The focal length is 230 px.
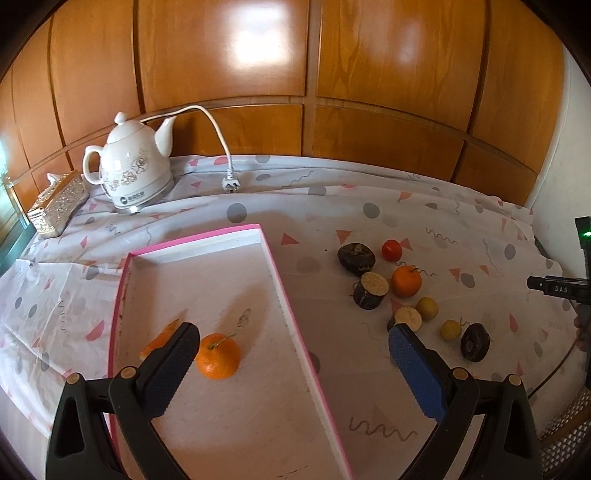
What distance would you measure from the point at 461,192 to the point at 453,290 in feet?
1.15

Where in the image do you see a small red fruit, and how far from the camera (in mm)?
(392, 250), 288 mm

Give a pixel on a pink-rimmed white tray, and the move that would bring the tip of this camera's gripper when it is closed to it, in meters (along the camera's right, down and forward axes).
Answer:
(277, 286), offset (-0.016, -0.005, 0.101)

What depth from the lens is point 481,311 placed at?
23.7 centimetres

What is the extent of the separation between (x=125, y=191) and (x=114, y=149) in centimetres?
8.6

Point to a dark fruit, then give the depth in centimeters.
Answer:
(475, 342), 17.8 centimeters

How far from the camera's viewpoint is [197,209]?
0.32 m

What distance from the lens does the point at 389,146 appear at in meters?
0.42

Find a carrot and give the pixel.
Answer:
(163, 338)

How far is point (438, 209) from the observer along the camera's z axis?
37.2 cm

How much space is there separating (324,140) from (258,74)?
0.20 m

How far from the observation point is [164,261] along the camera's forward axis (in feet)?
0.88

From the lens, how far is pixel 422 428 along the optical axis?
142mm

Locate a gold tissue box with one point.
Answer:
(55,203)

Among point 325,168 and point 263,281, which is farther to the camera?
point 325,168

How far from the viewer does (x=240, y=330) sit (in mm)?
214

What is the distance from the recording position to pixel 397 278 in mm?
248

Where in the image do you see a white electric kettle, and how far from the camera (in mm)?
(133, 174), 315 mm

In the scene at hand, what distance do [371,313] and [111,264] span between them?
1.226ft

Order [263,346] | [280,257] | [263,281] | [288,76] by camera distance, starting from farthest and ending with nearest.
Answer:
[288,76], [280,257], [263,281], [263,346]

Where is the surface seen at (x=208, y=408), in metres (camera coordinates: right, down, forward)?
(-0.075, 0.133, 0.157)

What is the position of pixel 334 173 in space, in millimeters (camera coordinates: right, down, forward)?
(82, -167, 428)

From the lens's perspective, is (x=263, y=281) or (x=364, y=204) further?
(x=364, y=204)
